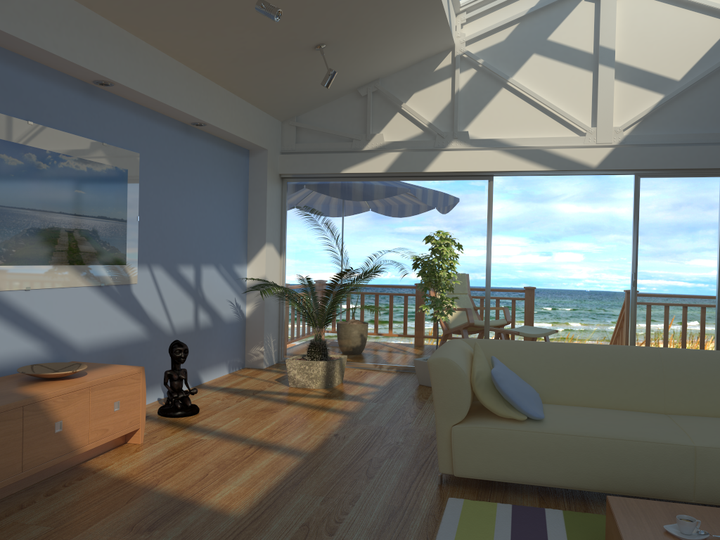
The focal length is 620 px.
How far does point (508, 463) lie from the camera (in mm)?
2970

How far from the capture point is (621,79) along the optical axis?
578 centimetres

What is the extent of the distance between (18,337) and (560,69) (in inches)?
199

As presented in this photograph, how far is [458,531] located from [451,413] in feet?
2.06

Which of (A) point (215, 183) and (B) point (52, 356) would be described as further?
(A) point (215, 183)

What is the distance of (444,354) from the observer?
10.5ft

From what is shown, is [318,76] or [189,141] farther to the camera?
[318,76]

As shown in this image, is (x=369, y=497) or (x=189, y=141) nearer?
(x=369, y=497)

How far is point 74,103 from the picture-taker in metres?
3.83

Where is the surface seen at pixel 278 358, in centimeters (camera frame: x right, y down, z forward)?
(-87, 95, 665)

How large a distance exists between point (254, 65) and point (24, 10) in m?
2.12

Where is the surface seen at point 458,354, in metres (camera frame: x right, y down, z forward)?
(0.52, 0.45, 3.28)

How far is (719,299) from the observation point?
18.3ft

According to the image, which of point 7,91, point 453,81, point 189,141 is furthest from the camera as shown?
point 453,81

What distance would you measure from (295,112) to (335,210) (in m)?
1.09

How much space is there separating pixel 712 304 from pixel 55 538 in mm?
5417

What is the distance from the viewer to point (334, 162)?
251 inches

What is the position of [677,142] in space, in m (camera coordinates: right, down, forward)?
(2.86, -1.15, 5.62)

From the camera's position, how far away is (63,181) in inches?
148

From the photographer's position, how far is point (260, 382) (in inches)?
221

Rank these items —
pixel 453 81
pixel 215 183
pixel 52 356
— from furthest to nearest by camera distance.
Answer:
pixel 453 81
pixel 215 183
pixel 52 356

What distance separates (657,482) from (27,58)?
153 inches

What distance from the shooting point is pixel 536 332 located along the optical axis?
660 cm
